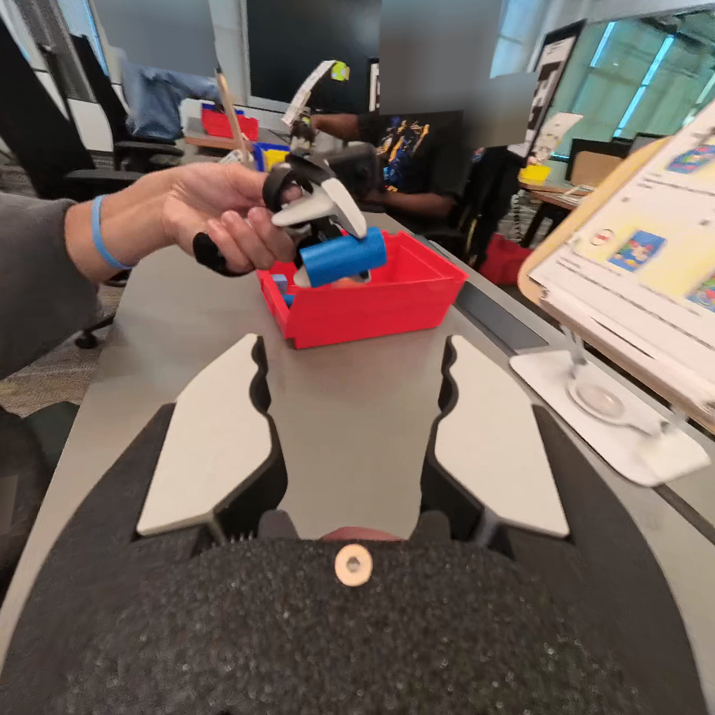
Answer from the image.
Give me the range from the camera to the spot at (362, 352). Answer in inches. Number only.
17.9
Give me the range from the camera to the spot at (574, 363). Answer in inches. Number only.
19.1
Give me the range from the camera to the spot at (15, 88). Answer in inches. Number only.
33.5
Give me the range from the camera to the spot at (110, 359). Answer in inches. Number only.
14.4
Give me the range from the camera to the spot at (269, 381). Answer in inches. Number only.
14.9
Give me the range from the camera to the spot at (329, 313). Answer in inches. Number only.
15.9
